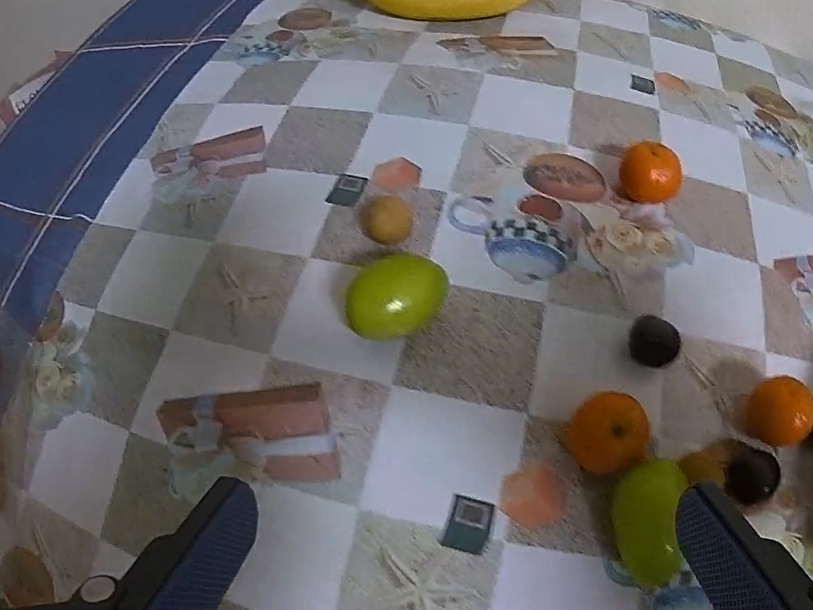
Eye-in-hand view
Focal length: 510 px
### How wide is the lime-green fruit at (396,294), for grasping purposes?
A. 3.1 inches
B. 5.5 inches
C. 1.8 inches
C. 1.8 inches

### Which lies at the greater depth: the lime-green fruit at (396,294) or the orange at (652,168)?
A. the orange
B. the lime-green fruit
A. the orange

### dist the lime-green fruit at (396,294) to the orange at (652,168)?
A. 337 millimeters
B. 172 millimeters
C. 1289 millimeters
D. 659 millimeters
B. 172 millimeters

